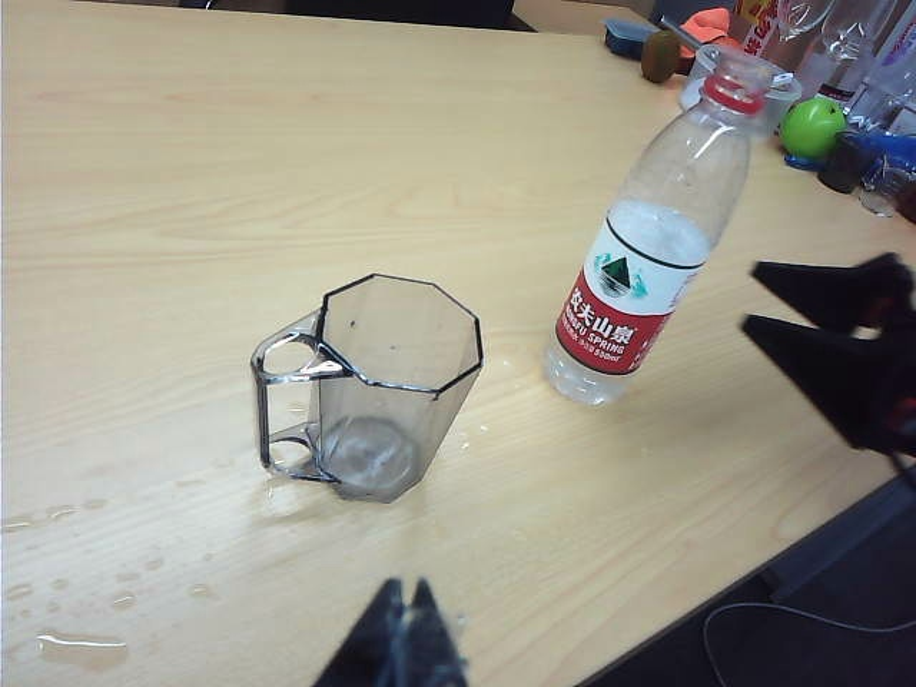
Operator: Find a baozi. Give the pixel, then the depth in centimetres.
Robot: This image doesn't seem to have a baozi in it.
